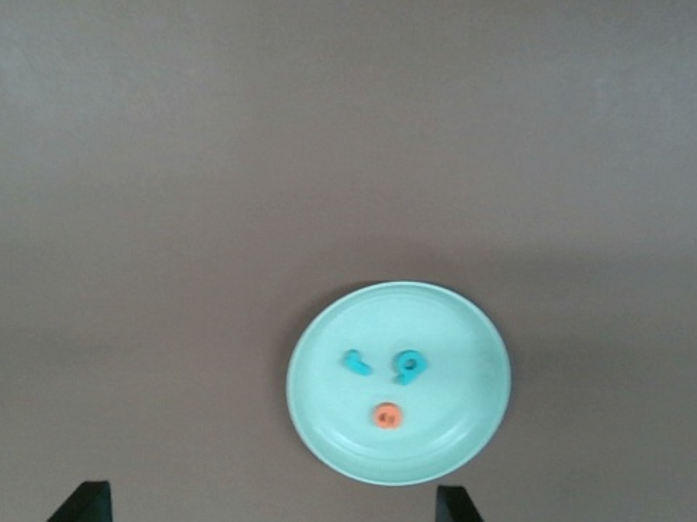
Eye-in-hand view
which one is more distant the point at (28, 53) or the point at (473, 433)
the point at (473, 433)
Distance between the point at (487, 79) and the point at (248, 200) please
No need to be exact.
approx. 22 cm
Estimate the real-world distance between the point at (473, 433) and the point at (28, 53). No need to be exact.
approx. 51 cm
The point at (198, 145) — depth? No need to be exact.
approx. 47 cm
For the point at (313, 521) and the point at (487, 79), whose distance to the camera is larger?
the point at (313, 521)
Compute the depth of the point at (627, 118) in camera coordinates. No need to be exact.
approx. 48 cm
What is the direct line distance between the point at (313, 521) and the point at (198, 145)? No need to be exact.
approx. 38 cm
